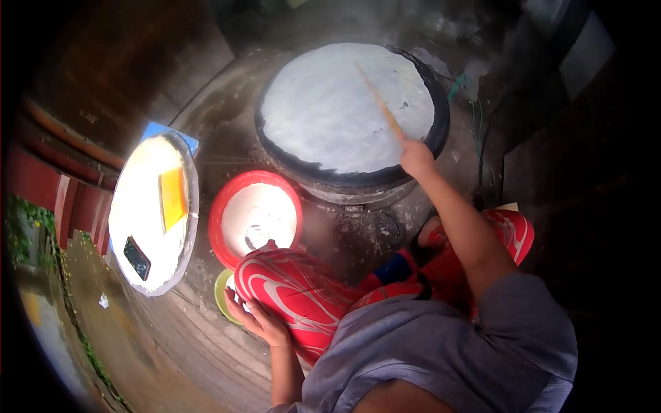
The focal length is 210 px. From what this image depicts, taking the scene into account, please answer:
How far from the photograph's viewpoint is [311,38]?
3.600 ft

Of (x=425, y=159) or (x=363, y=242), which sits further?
(x=363, y=242)

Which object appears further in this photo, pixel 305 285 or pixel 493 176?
pixel 493 176

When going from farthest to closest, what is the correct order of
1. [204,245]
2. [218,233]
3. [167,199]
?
[204,245] → [218,233] → [167,199]

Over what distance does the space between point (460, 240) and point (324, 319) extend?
0.967 feet

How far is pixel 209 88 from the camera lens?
1.059 metres

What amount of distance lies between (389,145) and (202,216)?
82.0cm

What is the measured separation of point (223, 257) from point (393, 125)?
687 mm

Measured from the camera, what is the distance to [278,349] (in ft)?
1.026

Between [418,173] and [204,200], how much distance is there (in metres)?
0.882

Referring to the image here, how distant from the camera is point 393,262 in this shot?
0.558 meters

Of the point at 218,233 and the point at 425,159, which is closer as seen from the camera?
the point at 425,159

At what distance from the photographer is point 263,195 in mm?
766

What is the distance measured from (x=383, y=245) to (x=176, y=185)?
0.725 m

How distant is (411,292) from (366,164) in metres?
0.305

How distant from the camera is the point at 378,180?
0.500 m

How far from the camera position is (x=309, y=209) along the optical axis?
30.42 inches

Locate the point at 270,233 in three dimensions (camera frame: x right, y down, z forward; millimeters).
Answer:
(-208, 137, 728)

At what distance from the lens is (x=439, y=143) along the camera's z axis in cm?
51.4

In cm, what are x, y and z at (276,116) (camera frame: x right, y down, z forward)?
(-15.3, -22.7, 57.2)

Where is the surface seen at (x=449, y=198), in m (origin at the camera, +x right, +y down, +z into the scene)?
(0.216, 0.005, 0.336)

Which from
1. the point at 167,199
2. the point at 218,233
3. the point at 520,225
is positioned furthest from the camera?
the point at 218,233

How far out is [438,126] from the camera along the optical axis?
51.8 centimetres
